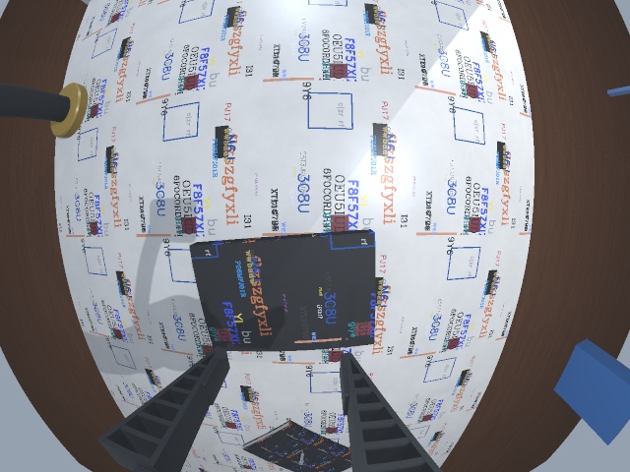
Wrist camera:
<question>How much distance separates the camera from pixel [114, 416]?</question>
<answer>124.0 centimetres.</answer>
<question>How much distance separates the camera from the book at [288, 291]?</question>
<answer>26.7 centimetres.</answer>
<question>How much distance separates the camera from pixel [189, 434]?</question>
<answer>8.2 centimetres.</answer>
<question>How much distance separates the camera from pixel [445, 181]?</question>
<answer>26.5 centimetres.</answer>
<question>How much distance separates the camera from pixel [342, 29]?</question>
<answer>22.8 centimetres.</answer>
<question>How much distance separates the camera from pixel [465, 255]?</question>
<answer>28.3 centimetres.</answer>
